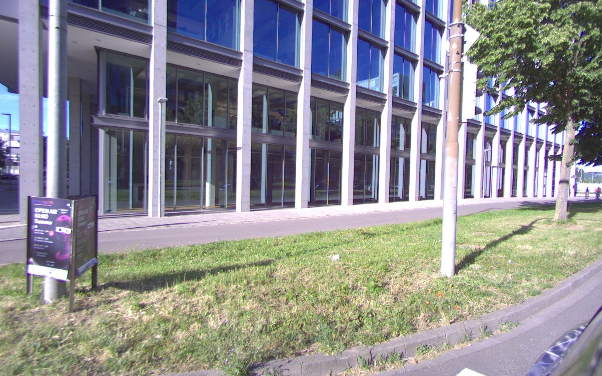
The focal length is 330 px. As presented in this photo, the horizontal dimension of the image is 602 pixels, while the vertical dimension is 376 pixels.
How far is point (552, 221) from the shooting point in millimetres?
11953

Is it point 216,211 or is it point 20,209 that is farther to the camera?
point 216,211

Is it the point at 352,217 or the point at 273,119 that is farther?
the point at 273,119

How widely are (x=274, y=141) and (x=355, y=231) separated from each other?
10006 mm

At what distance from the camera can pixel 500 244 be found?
22.5 ft

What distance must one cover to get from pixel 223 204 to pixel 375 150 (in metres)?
12.2

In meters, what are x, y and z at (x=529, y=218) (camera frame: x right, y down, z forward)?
(9.35, 1.21, 13.84)

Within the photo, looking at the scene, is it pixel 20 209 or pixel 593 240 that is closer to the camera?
pixel 593 240

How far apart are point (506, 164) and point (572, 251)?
38.6 metres

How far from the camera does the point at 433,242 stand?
7.14m

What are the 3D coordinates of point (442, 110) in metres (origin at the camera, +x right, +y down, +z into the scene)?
(11.54, -6.06, 27.42)

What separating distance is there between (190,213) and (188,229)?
4.00 meters

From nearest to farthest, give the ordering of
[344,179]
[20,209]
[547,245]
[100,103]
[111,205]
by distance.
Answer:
[547,245] < [20,209] < [100,103] < [111,205] < [344,179]

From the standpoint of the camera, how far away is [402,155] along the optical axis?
89.8ft

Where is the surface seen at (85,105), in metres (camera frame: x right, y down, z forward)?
(-14.22, -5.20, 21.30)

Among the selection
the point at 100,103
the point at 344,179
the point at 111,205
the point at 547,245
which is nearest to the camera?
the point at 547,245

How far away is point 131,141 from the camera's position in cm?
1446

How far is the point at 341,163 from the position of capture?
902 inches

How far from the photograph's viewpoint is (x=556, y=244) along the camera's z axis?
7.53 meters

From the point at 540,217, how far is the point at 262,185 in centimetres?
1441

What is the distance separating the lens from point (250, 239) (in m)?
8.94

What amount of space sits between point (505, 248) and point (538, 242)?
67.4 inches

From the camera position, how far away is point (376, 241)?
8.14 meters
